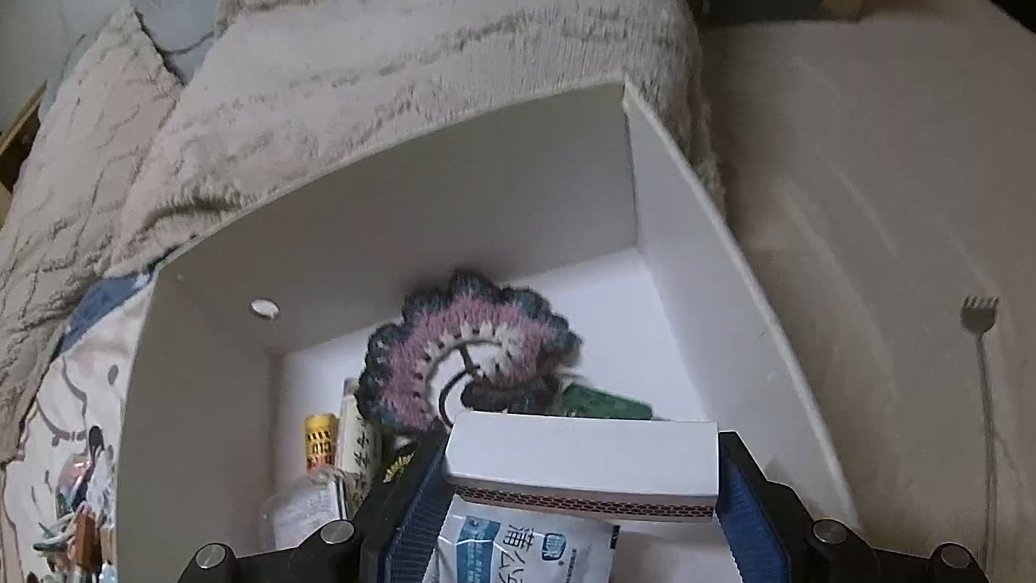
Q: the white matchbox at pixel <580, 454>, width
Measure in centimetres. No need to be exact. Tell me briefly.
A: About 2 centimeters, judging by the image.
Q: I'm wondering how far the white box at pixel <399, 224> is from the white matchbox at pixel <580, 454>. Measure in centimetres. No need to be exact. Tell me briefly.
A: 14 centimeters or so.
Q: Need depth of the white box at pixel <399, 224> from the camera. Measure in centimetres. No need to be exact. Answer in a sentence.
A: It's roughly 19 centimeters from the lens.
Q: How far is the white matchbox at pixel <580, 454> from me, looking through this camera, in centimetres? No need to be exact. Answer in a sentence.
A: It's about 10 centimeters away.
